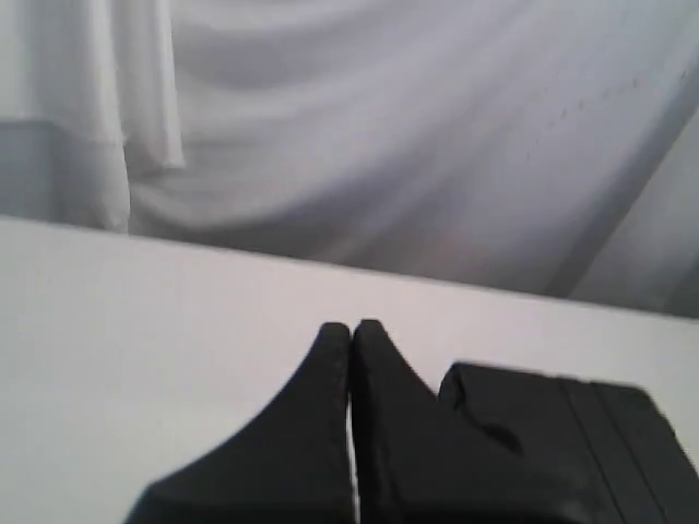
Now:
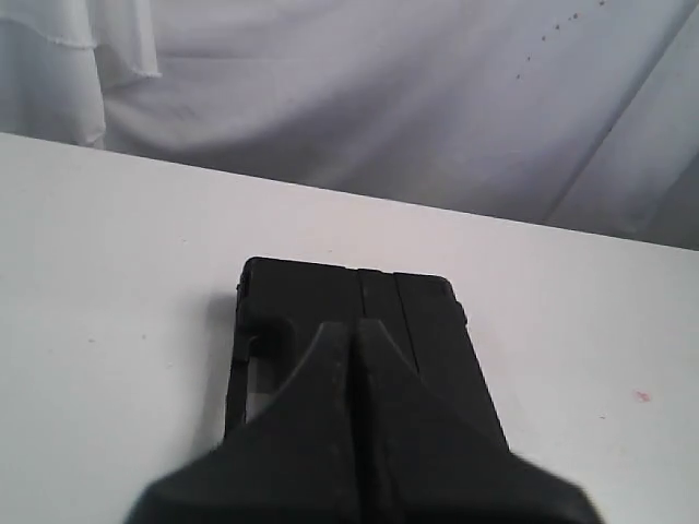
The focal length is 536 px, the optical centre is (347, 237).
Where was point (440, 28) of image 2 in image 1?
[451, 115]
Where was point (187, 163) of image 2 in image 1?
[208, 244]
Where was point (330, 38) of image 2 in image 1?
[345, 126]
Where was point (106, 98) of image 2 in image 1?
[133, 186]
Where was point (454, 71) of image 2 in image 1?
[467, 153]
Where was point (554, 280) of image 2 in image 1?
[577, 365]
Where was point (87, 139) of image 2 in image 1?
[113, 221]
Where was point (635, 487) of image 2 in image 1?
out of view
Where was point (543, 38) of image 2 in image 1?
[552, 121]
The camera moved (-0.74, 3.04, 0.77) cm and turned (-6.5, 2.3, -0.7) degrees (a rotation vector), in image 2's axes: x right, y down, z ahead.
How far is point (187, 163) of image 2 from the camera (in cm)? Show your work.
Match in image 1: (208, 244)
Lens distortion: small
Corrected for the turn = (208, 244) rotated by (6.5, -2.3, 0.7) degrees = (184, 181)
Disparity in y = 181 - 163 = 18 px
Pixels from centre = 181 - 237 = -56 px
Depth = (focal length · move down - pixels from centre · move ahead) / disparity = (536 · 3.04 - (-56) · 0.77) / 18 = (1629.44 - (-43.12)) / 18 = 1672.56 / 18 = 92.9 cm
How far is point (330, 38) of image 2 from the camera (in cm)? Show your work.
Match in image 1: (345, 126)
Lens distortion: small
Corrected for the turn = (345, 126) rotated by (6.5, -2.3, 0.7) degrees = (325, 60)
Disparity in y = 60 - 38 = 22 px
Pixels from centre = 60 - 237 = -177 px
Depth = (focal length · move down - pixels from centre · move ahead) / disparity = (536 · 3.04 - (-177) · 0.77) / 22 = (1629.44 - (-136.29)) / 22 = 1765.73 / 22 = 80.3 cm
